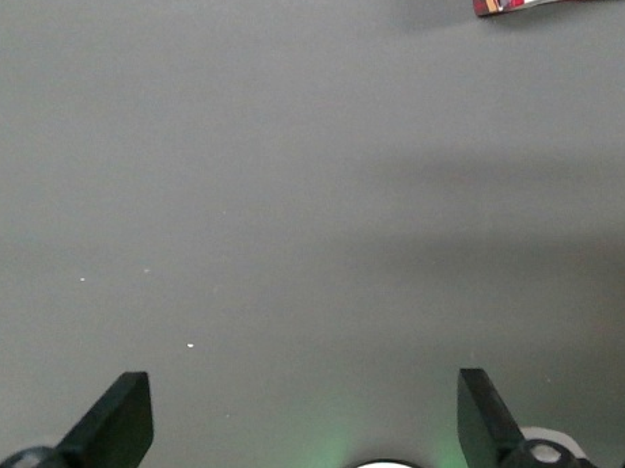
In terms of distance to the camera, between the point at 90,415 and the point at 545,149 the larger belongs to the point at 545,149.
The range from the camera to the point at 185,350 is sixty-six centimetres.
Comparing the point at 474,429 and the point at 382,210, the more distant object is the point at 382,210.
